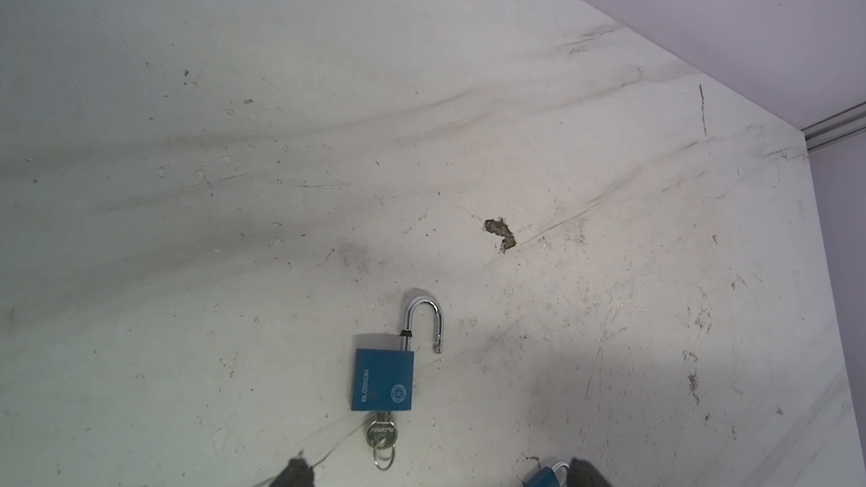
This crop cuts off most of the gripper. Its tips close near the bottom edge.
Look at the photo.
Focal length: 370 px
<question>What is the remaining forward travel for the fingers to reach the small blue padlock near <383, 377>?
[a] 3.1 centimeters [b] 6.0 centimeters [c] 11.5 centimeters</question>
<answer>[c]</answer>
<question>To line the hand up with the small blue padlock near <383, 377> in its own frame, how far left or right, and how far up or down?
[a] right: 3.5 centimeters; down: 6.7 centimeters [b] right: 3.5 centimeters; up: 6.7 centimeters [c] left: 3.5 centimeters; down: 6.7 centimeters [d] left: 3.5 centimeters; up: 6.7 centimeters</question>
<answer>[c]</answer>
